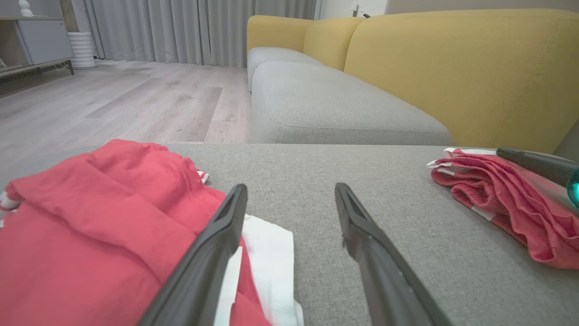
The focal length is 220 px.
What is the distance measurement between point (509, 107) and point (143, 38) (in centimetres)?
372.7

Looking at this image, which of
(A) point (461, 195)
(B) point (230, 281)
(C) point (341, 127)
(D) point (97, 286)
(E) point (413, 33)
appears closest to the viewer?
(D) point (97, 286)

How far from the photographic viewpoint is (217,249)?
2.86 inches

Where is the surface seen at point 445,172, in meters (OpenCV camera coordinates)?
(0.184, -0.001, 0.258)

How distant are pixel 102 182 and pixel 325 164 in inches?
9.05

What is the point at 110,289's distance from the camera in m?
0.10

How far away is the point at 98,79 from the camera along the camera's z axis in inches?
76.40

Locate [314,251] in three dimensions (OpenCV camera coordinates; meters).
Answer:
(0.019, 0.060, 0.171)

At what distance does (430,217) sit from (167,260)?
0.737 feet

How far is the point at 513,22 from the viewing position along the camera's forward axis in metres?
0.54

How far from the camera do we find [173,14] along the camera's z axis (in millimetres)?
2735

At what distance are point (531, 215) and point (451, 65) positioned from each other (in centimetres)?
73.1

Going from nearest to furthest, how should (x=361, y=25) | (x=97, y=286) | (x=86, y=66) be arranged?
1. (x=97, y=286)
2. (x=361, y=25)
3. (x=86, y=66)

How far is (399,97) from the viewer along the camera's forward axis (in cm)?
93.9

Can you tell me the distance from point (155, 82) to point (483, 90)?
2.38 meters

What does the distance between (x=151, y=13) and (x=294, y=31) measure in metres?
1.88

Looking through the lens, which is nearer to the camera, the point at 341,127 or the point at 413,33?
the point at 341,127

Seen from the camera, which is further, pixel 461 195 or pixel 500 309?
pixel 461 195

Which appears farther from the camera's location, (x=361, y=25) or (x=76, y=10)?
(x=76, y=10)

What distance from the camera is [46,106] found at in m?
1.32

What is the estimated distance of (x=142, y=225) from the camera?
132 mm

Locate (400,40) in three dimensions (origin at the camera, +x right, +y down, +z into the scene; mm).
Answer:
(481, -579, 944)

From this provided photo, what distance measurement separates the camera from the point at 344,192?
3.84 inches
